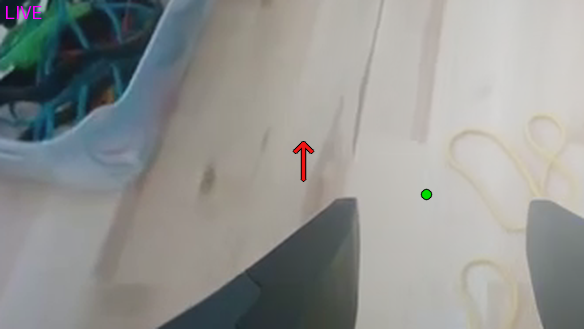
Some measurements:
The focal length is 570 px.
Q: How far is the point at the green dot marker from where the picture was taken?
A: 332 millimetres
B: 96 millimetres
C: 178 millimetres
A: A
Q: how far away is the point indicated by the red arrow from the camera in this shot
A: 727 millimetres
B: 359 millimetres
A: B
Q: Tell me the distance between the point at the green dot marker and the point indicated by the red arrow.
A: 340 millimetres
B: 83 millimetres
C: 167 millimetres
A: B
